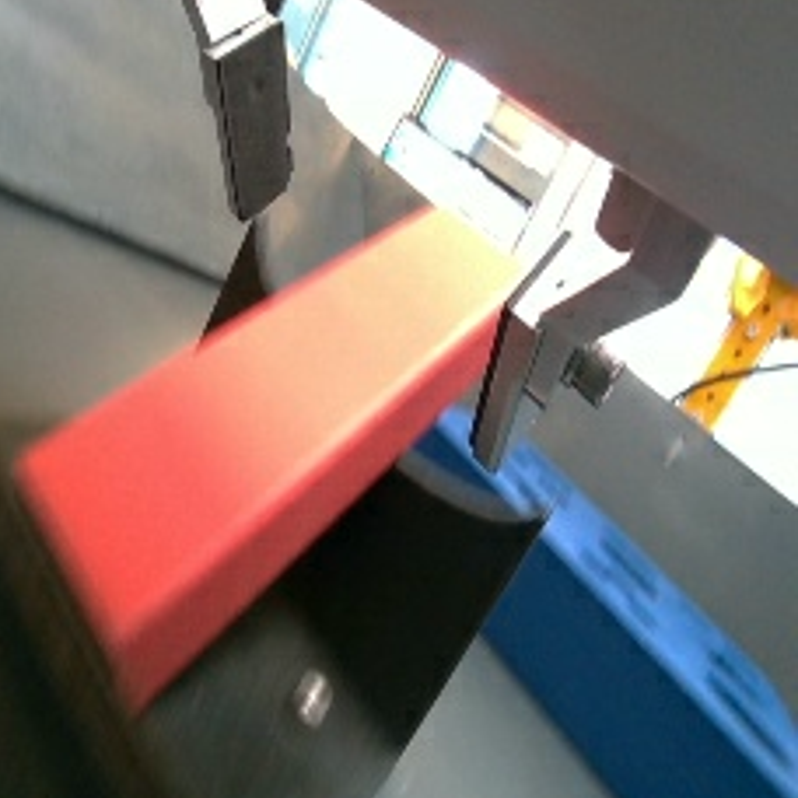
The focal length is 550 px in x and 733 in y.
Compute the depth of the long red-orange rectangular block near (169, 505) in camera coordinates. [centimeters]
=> Approximately 10.8 centimeters
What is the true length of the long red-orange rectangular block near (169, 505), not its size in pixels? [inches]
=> Approximately 5.6 inches
